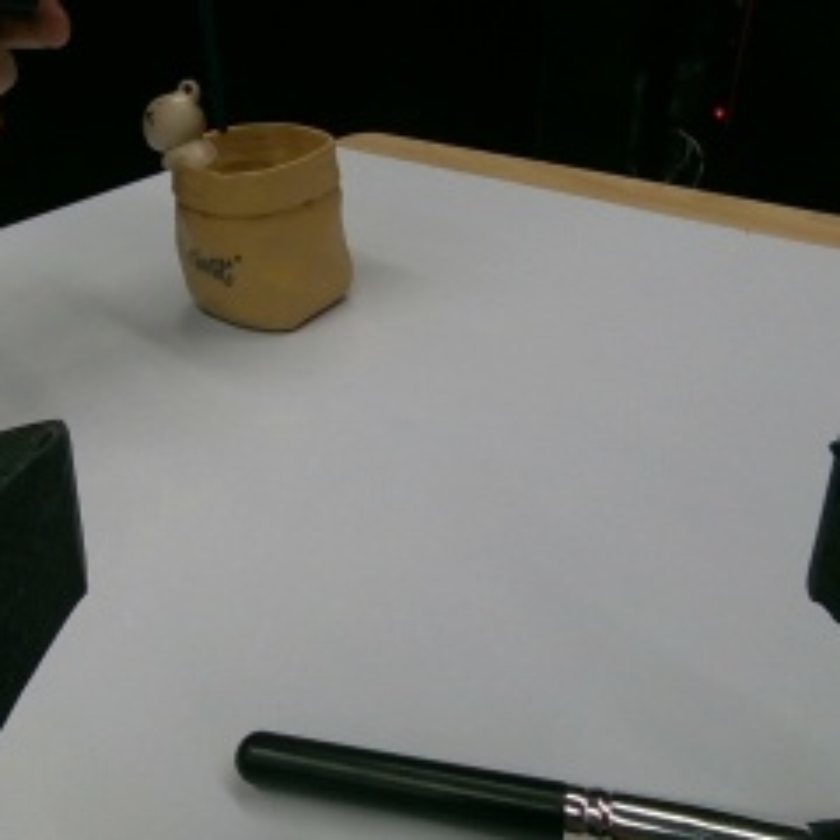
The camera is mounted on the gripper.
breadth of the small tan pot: 78 mm
